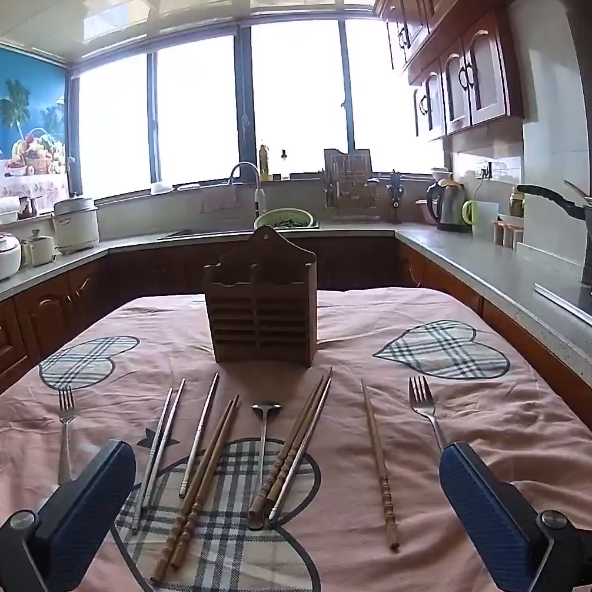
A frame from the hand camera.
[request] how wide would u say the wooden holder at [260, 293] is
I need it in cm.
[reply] Probably around 14.3 cm.
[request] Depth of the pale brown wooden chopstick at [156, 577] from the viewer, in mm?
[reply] Estimated at 192 mm.
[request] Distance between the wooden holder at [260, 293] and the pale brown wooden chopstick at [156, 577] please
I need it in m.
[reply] The distance is about 0.336 m.
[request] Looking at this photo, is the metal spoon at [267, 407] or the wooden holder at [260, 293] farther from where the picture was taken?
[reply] Looks like the wooden holder.
